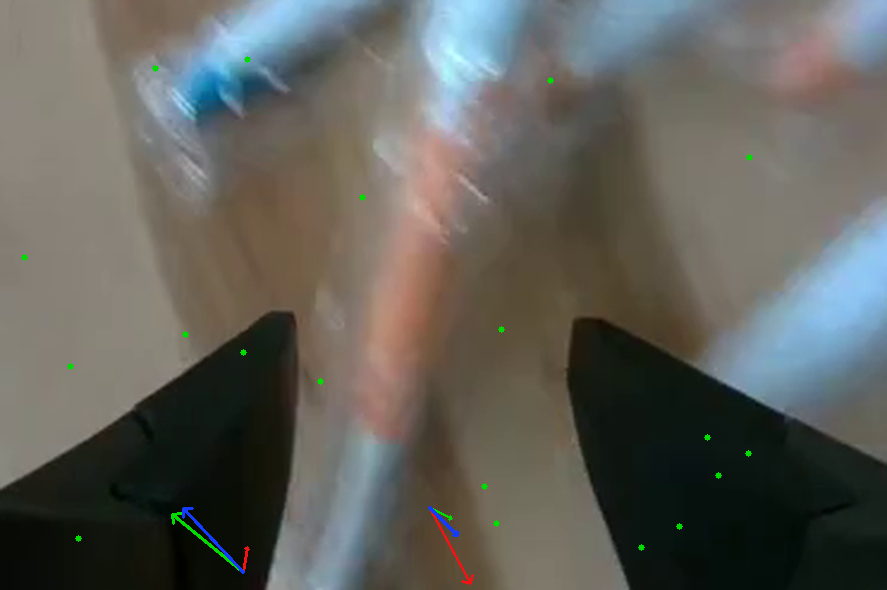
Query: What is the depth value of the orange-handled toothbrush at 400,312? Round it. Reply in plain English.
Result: Estimated at 13 centimeters.
